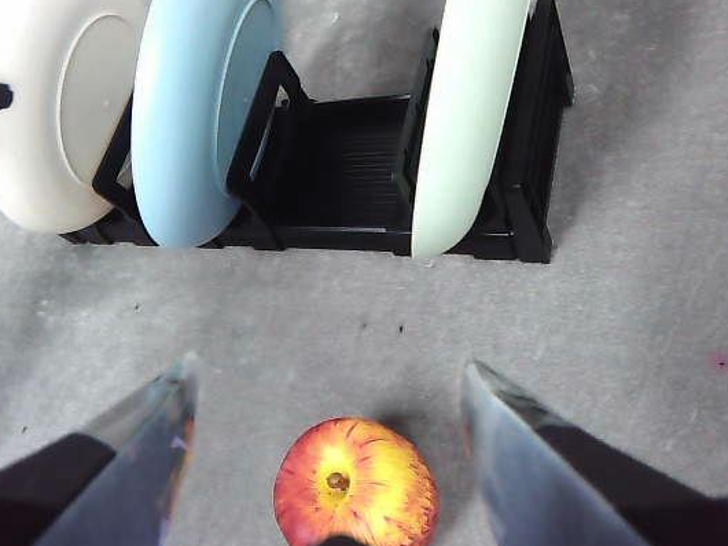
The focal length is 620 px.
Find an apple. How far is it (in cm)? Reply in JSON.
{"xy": [355, 486], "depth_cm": 27.0}
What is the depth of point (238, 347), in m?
0.41
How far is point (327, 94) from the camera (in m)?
0.48
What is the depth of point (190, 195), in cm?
33.5
